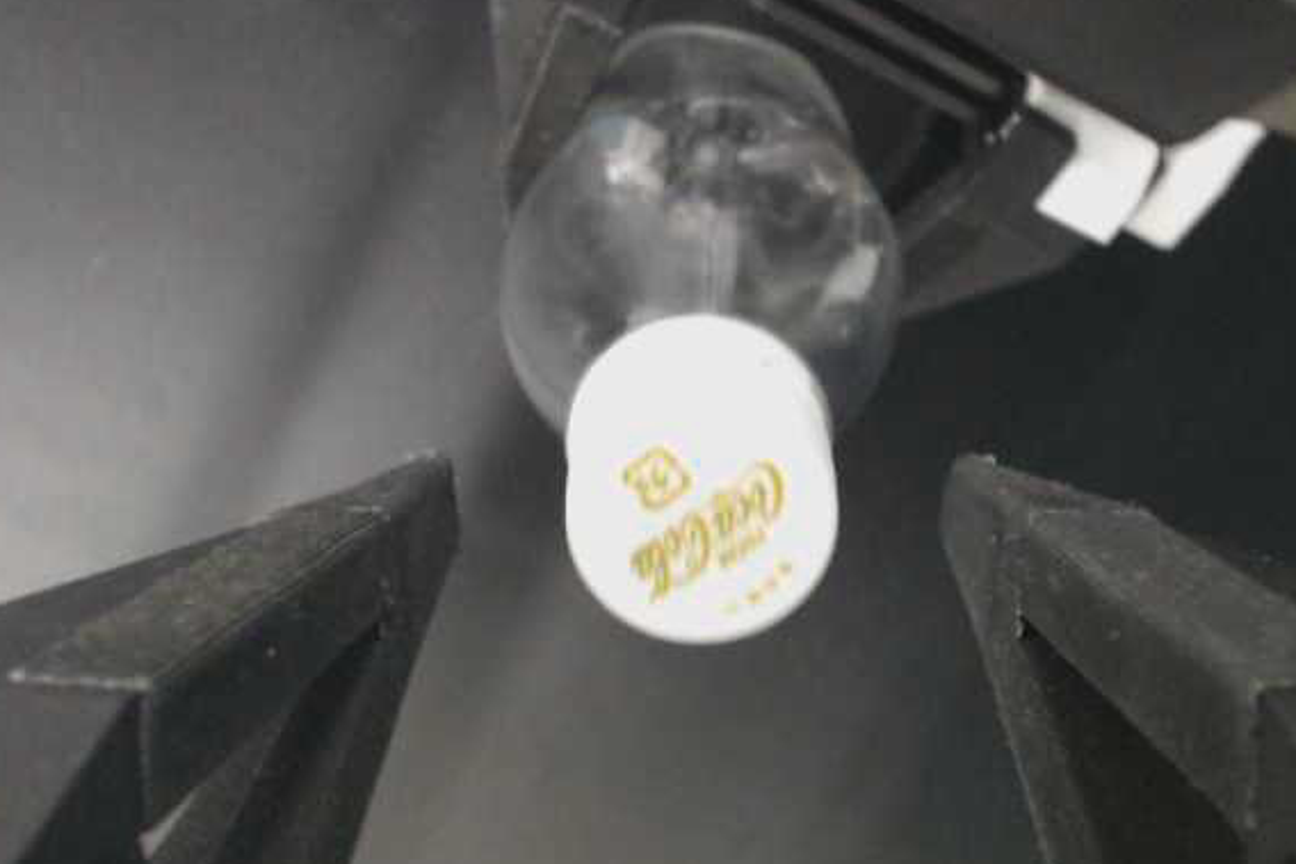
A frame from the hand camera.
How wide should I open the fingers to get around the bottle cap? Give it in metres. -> 0.031 m.
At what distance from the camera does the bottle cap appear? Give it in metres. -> 0.169 m.
